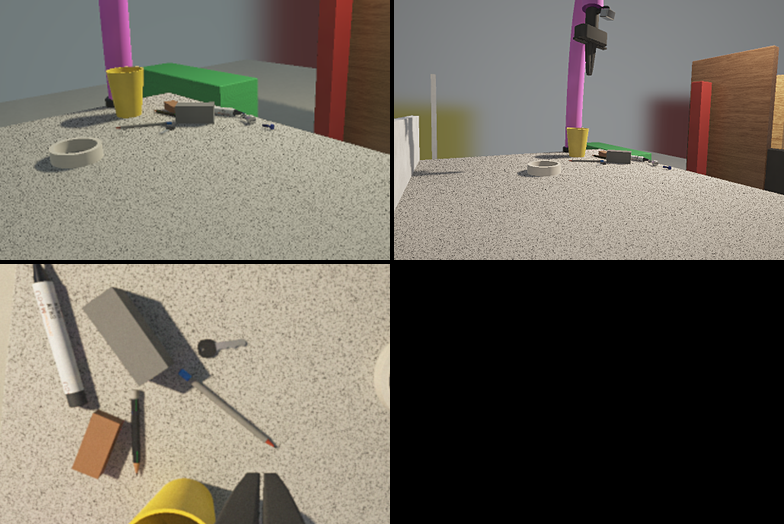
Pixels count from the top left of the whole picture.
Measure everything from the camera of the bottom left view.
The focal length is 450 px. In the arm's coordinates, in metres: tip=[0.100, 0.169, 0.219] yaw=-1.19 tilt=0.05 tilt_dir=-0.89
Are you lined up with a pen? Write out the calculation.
Pen: at (225, 407)
Where the gripper would land: (251, 383)
Error right in the picture ~ -0.026 m
Error up in the picture ~ -0.024 m
Picture right, in the arm's axes = (cos(yaw), sin(yaw)) = (cos(-1.19), sin(-1.19)) = (0.372, -0.928)
Picture up, in the arm's axes = (-sin(yaw), cos(yaw)) = (0.928, 0.372)
Move = error right * picture right + error up * picture up = -0.026 * (0.372, -0.928) + (-0.024) * (0.928, 0.372) = (-0.032, 0.015) m
Goal = tip + move = (0.100, 0.169) + (-0.032, 0.015) = (0.068, 0.184) m
Length of the move = sqrt((-0.032)**2 + 0.015**2) = 0.035 m
Lined up (within 0.02 m)? 0.035 >= 0.02, so no
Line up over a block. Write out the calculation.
Block: at (128, 334)
Where the gripper would land: (251, 383)
Error right in the picture ~ -0.111 m
Error up in the picture ~ 0.046 m
Picture right, in the arm's axes = (cos(yaw), sin(yaw)) = (cos(-1.19), sin(-1.19)) = (0.372, -0.928)
Picture up, in the arm's axes = (-sin(yaw), cos(yaw)) = (0.928, 0.372)
Move = error right * picture right + error up * picture up = -0.111 * (0.372, -0.928) + 0.046 * (0.928, 0.372) = (0.001, 0.120) m
Goal = tip + move = (0.100, 0.169) + (0.001, 0.120) = (0.101, 0.289) m
Length of the move = sqrt(0.001**2 + 0.120**2) = 0.120 m
Already lined up (within 0.02 m)? 0.120 >= 0.02, so no
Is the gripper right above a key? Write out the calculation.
Key: at (215, 347)
Where the gripper would land: (251, 383)
Error right in the picture ~ -0.037 m
Error up in the picture ~ 0.035 m
Picture right, in the arm's axes = (cos(yaw), sin(yaw)) = (cos(-1.19), sin(-1.19)) = (0.372, -0.928)
Picture up, in the arm's axes = (-sin(yaw), cos(yaw)) = (0.928, 0.372)
Move = error right * picture right + error up * picture up = -0.037 * (0.372, -0.928) + 0.035 * (0.928, 0.372) = (0.019, 0.047) m
Goal = tip + move = (0.100, 0.169) + (0.019, 0.047) = (0.119, 0.216) m
Length of the move = sqrt(0.019**2 + 0.047**2) = 0.051 m
Lined up (within 0.02 m)? 0.051 >= 0.02, so no
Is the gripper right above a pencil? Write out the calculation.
Pencil: at (135, 428)
Where the gripper would land: (251, 383)
Error right in the picture ~ -0.116 m
Error up in the picture ~ -0.047 m
Picture right, in the arm's axes = (cos(yaw), sin(yaw)) = (cos(-1.19), sin(-1.19)) = (0.372, -0.928)
Picture up, in the arm's axes = (-sin(yaw), cos(yaw)) = (0.928, 0.372)
Move = error right * picture right + error up * picture up = -0.116 * (0.372, -0.928) + (-0.047) * (0.928, 0.372) = (-0.087, 0.090) m
Goal = tip + move = (0.100, 0.169) + (-0.087, 0.090) = (0.013, 0.259) m
Length of the move = sqrt((-0.087)**2 + 0.090**2) = 0.125 m
Lined up (within 0.02 m)? 0.125 >= 0.02, so no
